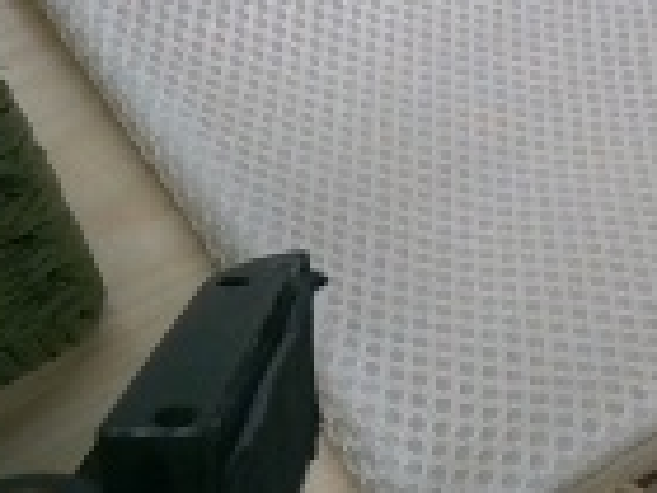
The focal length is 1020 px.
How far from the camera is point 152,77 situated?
0.213 meters

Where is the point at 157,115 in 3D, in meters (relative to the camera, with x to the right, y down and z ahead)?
(-0.033, -0.026, 0.209)

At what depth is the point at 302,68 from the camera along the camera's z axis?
0.215m

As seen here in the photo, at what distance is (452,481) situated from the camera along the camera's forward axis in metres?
0.167

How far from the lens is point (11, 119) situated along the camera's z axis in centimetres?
14.4

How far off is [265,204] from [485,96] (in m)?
0.052

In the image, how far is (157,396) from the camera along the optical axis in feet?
0.258

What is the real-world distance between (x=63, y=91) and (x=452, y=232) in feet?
0.285

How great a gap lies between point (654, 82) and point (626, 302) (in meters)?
0.055

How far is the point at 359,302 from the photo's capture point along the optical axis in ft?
0.611

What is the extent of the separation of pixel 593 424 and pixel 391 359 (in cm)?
3.7

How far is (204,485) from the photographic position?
0.241 feet

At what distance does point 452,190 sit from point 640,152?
0.040 m

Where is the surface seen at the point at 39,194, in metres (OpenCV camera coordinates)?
(-0.041, -0.007, 0.155)

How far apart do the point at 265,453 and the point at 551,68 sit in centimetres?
15.2

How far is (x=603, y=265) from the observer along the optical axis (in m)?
0.189

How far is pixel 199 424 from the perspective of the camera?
0.074 m

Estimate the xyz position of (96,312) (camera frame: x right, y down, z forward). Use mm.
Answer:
(-39, 11, 183)
